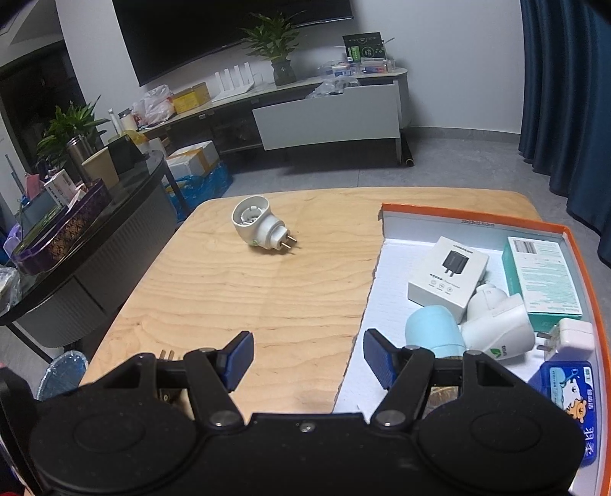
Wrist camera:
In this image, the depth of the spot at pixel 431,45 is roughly 39.4 inches.
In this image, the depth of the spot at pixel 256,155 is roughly 64.6 inches.
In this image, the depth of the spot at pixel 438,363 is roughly 3.4 inches.
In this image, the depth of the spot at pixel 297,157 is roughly 58.7 inches.
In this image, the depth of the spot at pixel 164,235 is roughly 27.8 inches.
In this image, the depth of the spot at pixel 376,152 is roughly 53.6 inches.
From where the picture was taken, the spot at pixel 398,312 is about 10.0 inches away.
